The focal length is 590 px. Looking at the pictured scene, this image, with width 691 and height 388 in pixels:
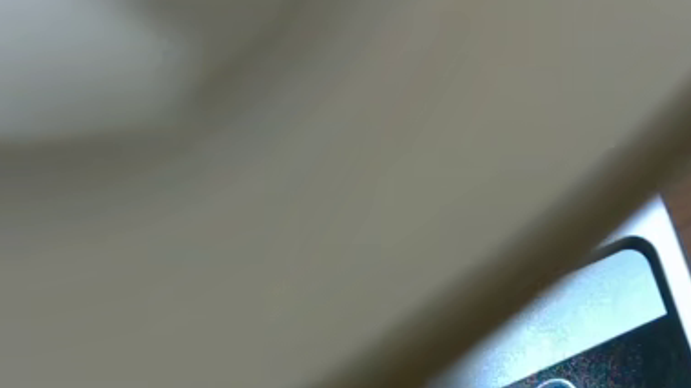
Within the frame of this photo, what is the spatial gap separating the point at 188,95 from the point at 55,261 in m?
0.043

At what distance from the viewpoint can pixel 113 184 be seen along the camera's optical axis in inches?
4.86

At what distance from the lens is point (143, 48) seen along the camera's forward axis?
0.130 meters

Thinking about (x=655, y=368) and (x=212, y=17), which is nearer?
(x=655, y=368)

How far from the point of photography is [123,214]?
0.122 m

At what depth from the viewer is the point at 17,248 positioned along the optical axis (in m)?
0.121

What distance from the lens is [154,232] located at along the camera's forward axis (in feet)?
0.397

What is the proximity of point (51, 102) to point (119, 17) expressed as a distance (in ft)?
0.075

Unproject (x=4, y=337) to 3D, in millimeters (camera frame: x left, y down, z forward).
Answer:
(65, 28, 116)

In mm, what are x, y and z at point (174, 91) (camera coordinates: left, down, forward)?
(35, -21, 128)

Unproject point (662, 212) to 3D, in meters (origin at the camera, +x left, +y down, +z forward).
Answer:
(-0.055, 0.003, 0.098)

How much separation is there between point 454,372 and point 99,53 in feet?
0.320

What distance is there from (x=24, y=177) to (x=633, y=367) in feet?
0.401

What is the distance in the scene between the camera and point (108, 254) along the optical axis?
0.394ft

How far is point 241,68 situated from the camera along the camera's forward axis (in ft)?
0.426

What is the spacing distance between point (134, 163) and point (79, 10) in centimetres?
3.6

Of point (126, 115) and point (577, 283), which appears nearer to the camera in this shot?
point (577, 283)

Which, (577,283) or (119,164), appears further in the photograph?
(119,164)

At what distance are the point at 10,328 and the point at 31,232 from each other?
0.063ft

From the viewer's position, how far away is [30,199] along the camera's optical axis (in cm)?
12.4

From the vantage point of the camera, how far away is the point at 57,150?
0.415 feet
